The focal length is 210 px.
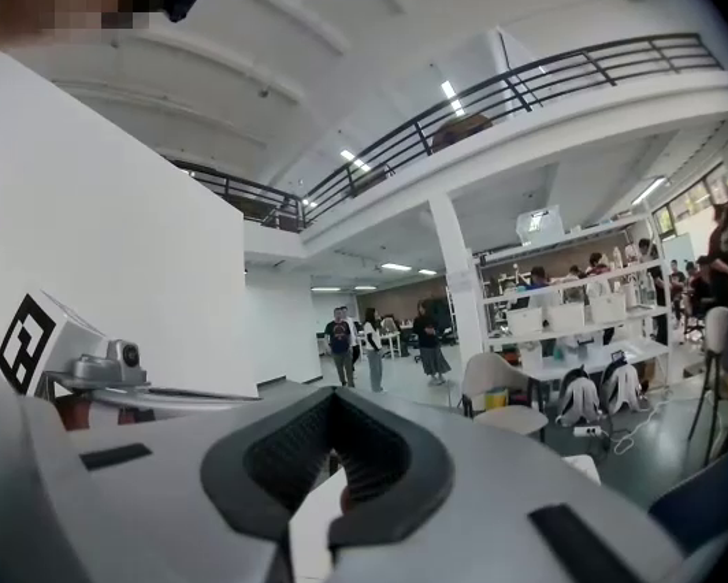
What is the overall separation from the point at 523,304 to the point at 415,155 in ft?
7.188

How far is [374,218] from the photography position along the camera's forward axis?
2.599m

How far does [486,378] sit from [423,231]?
2.580 meters

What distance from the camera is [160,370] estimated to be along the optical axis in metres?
0.615

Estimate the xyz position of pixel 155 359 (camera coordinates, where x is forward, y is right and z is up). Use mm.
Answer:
(601, -879, -296)

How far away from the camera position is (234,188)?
9.015 feet

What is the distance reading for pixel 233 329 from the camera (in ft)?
3.511

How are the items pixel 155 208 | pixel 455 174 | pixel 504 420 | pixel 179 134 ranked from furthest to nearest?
pixel 179 134, pixel 455 174, pixel 504 420, pixel 155 208

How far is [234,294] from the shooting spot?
44.44 inches

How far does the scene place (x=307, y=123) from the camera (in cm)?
348.0

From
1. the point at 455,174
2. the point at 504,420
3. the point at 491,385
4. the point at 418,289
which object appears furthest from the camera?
the point at 418,289

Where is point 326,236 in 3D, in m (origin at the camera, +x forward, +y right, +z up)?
(3.135, -0.581, 0.874)

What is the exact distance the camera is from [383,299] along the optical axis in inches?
216.94

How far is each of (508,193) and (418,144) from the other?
52.91 inches

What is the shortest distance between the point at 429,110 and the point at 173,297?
3.329 metres

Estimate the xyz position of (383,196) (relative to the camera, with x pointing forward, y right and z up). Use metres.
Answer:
(2.432, 0.261, 1.175)

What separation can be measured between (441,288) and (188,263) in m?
5.698

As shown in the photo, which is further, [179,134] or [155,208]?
[179,134]

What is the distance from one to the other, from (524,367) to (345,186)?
3352mm

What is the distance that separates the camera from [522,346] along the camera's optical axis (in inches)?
76.78

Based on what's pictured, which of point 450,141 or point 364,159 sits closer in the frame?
point 450,141

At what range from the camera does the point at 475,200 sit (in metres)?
2.418

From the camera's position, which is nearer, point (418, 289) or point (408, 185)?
point (408, 185)
